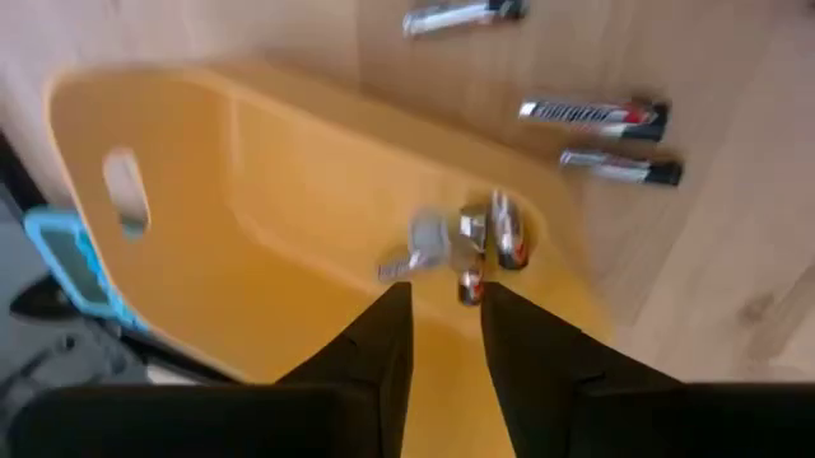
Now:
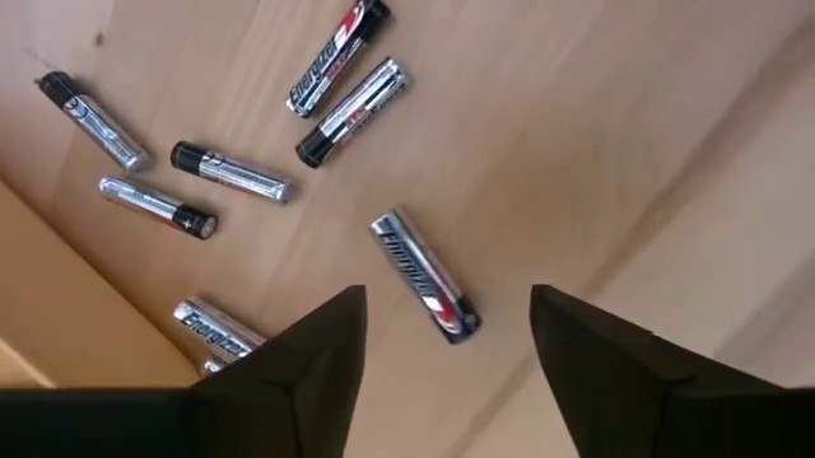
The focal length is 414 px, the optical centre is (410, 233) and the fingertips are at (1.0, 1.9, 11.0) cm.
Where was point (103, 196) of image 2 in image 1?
[410, 40]
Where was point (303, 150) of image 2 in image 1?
out of view
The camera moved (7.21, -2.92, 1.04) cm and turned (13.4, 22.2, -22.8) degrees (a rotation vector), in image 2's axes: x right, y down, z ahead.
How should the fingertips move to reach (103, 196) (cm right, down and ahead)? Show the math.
In image 1: (410, 40)
Lens distortion: small
Corrected for the turn = (410, 40) rotated by (-13.4, -22.2, 22.8) degrees = (308, 124)
Disparity in x = 308 - 103 = 205 px
Pixels from centre = 308 - 410 = -102 px
Depth = (focal length * move right - pixels from centre * move ahead) / disparity = (414 * 7.21 - (-102) * 1.04) / 205 = (2984.94 - (-106.08)) / 205 = 3091.02 / 205 = 15.1 cm
Right of the camera ≈ -11.4 cm
Down from the camera ≈ -1.4 cm
From the fingertips = (right, down, depth) - fingertips = (-11.4, -1.4, 15.1) - (1.0, 1.9, 11.0) = (-12.4, -3.3, 4.1) cm
Between the fingers? no
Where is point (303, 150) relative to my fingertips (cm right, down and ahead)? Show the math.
In image 1: out of view, so can't triangulate
Estimated depth ≈ 13.0 cm
Right of the camera = (x - centre x) * depth / focal length = (303 - 410) * 13.0 / 414 = -3.4 cm
Down from the camera = (y - centre y) * depth / focal length = (150 - 233) * 13.0 / 414 = -2.6 cm
From the fingertips = (right, down, depth) - fingertips = (-3.4, -2.6, 13.0) - (1.0, 1.9, 11.0) = (-4.4, -4.5, 2.0) cm
Between the fingers? no
